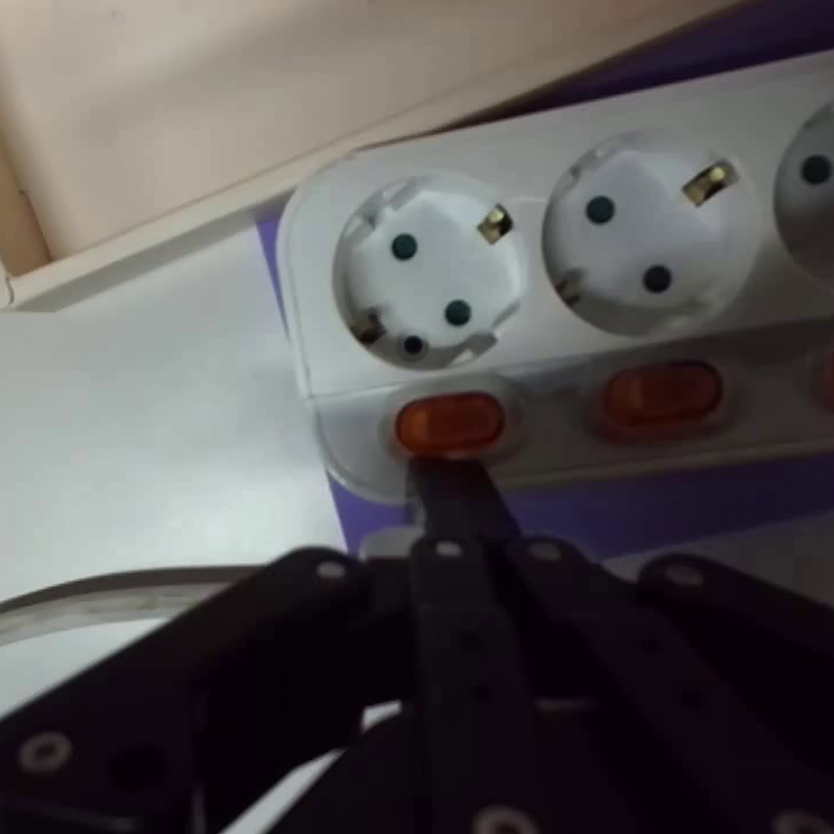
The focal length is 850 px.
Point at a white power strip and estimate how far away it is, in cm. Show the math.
Pixel: (660, 262)
Opposite edges: (650, 91), (697, 464)
Apparent size = sqrt((697 - 650)**2 + (464 - 91)**2) = 376 px
Physical size ~ 7.2 cm
Depth = focal length * physical size / apparent size = 850 * 7.2 / 376 = 16.3 cm
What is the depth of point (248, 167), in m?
0.21
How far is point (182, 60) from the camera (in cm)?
21.4
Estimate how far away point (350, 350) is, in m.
0.18
